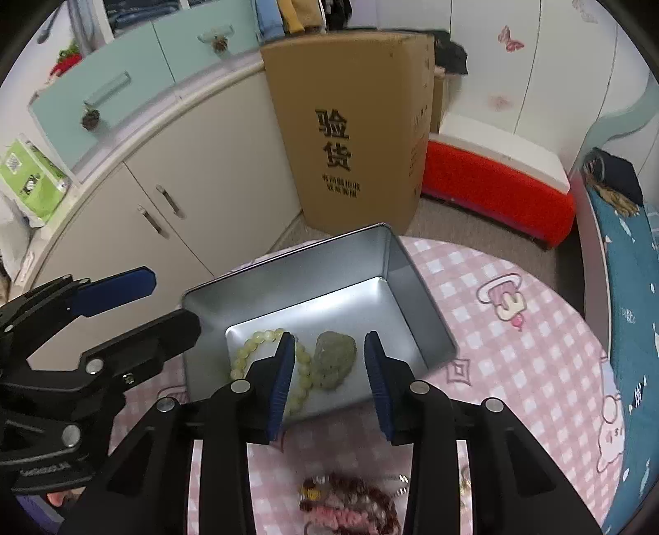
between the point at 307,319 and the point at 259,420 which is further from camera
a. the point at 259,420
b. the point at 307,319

b

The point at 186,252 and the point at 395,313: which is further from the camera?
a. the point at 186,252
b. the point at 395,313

a

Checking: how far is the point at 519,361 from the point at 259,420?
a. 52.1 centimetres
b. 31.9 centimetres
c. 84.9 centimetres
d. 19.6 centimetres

d

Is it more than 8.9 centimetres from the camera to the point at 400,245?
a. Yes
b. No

a

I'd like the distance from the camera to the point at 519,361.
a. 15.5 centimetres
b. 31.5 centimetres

a

